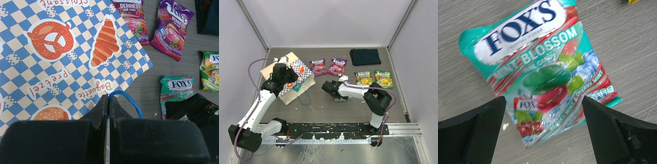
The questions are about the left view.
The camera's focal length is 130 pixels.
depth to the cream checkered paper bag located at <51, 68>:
171 millimeters.
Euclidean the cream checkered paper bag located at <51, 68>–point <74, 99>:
51 millimeters.
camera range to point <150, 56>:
412 millimeters.
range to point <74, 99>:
184 millimeters.
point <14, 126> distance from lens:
34 millimeters.
